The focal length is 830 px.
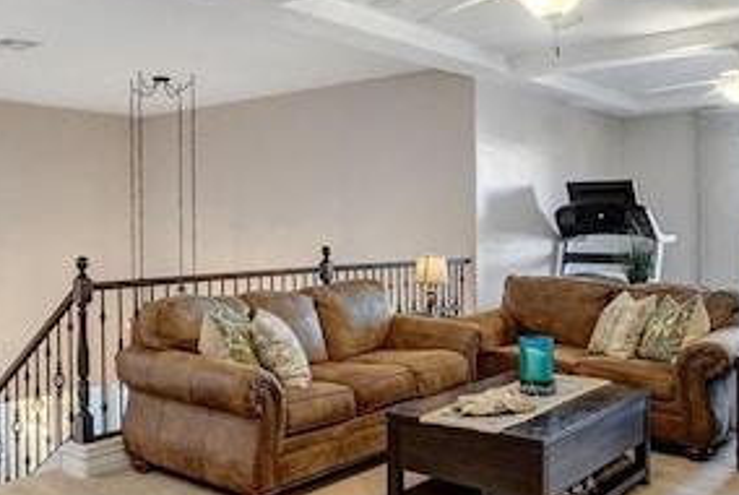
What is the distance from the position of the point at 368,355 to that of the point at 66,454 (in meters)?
1.92

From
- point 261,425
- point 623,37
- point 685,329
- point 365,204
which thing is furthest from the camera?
point 365,204

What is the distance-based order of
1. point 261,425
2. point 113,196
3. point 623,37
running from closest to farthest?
point 261,425, point 623,37, point 113,196

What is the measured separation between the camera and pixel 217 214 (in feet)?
30.3

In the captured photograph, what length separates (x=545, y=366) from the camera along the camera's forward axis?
4213 millimetres

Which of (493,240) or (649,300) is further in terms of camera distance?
(493,240)

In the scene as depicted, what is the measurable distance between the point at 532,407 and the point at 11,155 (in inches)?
261

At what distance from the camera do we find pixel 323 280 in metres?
5.95

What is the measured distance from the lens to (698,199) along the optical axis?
10295mm

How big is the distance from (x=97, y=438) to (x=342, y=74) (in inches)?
175

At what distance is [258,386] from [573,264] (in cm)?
567

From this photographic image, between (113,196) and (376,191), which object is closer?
(376,191)

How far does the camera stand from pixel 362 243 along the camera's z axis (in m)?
8.11

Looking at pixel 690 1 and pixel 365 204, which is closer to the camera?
pixel 690 1

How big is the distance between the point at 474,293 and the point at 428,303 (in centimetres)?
80

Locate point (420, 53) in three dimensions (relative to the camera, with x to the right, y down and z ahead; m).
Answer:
(0.35, -1.45, 6.28)

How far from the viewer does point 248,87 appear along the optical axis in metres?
8.09

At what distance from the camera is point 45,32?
219 inches

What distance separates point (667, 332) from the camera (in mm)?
5337

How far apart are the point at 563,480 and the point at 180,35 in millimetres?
3970

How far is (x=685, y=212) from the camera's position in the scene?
10315 millimetres

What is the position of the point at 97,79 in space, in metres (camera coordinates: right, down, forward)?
(-2.52, -1.56, 7.32)

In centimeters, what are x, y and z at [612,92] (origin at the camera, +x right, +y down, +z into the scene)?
(242, -160, 898)
